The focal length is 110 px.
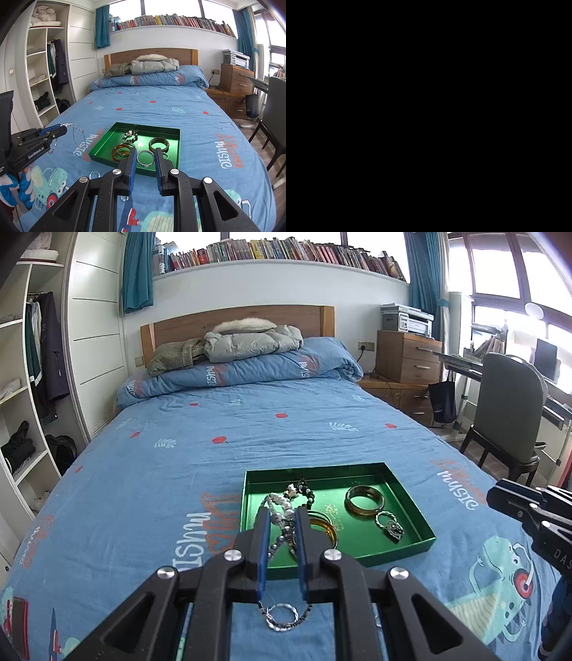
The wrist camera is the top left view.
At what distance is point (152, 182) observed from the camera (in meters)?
0.28

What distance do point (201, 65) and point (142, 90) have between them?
119.1cm

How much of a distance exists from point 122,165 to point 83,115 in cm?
75.0

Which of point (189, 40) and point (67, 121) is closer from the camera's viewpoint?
point (67, 121)

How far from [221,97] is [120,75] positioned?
56.50 inches

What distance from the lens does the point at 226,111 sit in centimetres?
136.7

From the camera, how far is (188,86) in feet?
4.02

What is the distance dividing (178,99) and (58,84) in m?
1.52

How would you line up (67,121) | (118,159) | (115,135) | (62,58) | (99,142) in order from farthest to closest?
(62,58), (67,121), (115,135), (99,142), (118,159)

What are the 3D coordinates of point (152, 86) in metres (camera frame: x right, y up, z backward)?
(0.081, 0.420, -1.255)

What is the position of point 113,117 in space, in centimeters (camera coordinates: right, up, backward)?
(-18.7, 2.9, -63.6)

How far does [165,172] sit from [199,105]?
0.78 m

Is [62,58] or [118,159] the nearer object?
[118,159]

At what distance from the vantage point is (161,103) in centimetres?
77.2

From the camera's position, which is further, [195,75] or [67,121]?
[195,75]

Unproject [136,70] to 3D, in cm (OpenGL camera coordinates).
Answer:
(-10.9, 62.2, -122.9)

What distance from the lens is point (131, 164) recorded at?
0.276 ft

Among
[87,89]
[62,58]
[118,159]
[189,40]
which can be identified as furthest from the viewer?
[87,89]

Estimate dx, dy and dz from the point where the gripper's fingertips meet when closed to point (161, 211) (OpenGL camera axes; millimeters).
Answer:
(37, -184, -72)

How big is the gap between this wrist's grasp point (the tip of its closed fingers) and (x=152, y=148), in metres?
0.26

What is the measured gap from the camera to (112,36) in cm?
145.3

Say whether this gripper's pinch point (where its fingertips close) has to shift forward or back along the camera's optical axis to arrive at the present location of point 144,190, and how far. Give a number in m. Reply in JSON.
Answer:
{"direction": "forward", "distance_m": 0.128}

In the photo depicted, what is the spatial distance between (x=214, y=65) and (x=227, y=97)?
0.61 metres

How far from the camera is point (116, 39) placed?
147.9 centimetres

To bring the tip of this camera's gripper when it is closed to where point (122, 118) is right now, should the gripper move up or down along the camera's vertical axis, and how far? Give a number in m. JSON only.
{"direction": "up", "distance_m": 0.057}

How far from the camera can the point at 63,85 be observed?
1.28 meters

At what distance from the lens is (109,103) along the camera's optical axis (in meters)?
0.83
